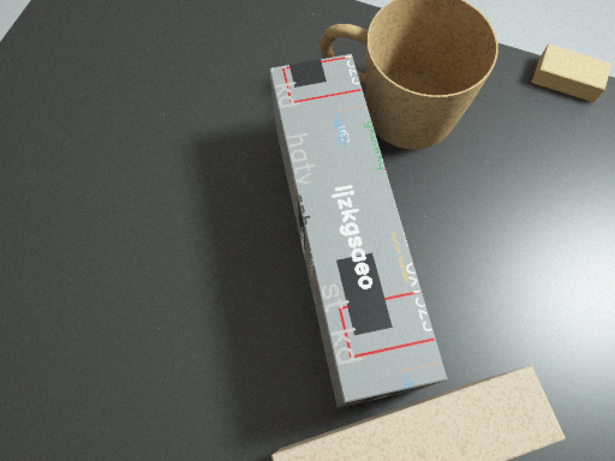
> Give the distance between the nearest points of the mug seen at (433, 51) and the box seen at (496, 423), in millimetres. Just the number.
186
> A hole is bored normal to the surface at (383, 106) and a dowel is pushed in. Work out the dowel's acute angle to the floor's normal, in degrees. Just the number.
85
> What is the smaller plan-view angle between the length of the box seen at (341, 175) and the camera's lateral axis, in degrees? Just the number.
78
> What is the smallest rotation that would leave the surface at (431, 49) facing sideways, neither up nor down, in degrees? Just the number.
6
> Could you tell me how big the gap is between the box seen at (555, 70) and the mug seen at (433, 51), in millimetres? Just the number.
72
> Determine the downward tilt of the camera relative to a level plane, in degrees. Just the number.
69
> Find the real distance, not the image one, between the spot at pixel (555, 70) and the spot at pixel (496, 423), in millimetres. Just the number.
322
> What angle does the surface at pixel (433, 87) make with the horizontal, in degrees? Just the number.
1
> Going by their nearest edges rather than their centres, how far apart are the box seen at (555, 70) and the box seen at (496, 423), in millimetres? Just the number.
271
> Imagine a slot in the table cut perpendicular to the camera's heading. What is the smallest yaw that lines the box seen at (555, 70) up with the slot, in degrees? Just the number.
22
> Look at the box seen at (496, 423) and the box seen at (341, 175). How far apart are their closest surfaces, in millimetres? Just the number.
7
